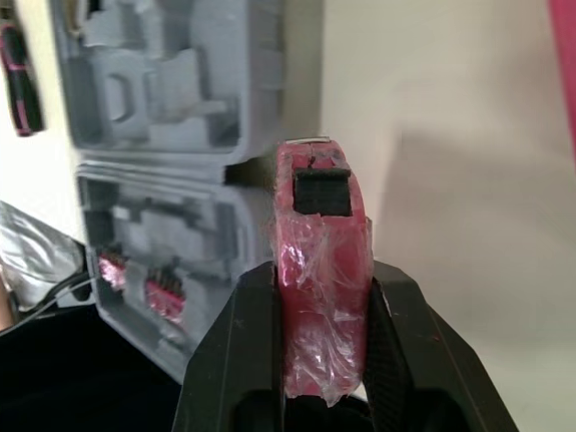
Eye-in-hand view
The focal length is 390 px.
Question: gripper aperture needed for the pink tape measure at (320, 211)?
Answer: 18 mm

Question: What distance is the pink tape measure at (320, 211) from the camera at?
Answer: 75 mm

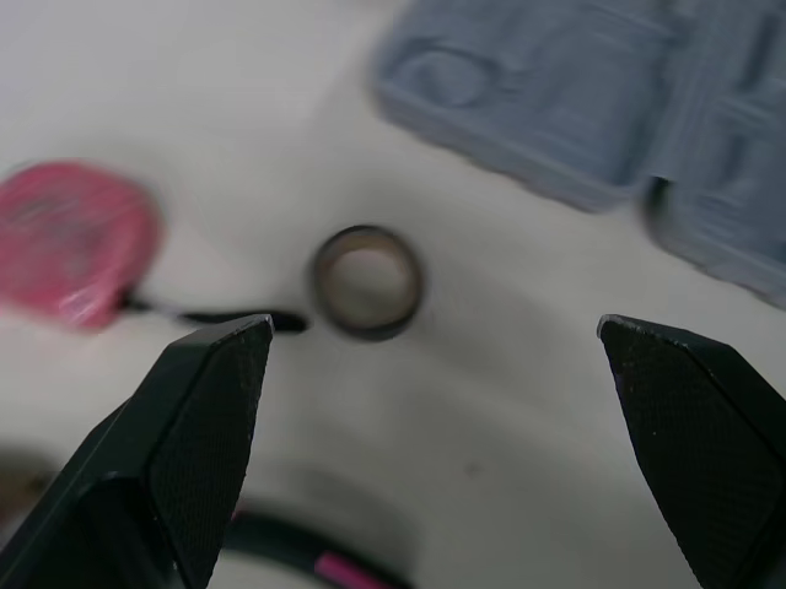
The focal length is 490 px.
Question: gripper aperture needed for the roll at (364, 282)?
Answer: 42 mm

Question: What distance is the roll at (364, 282) from the camera at?
Answer: 173 mm

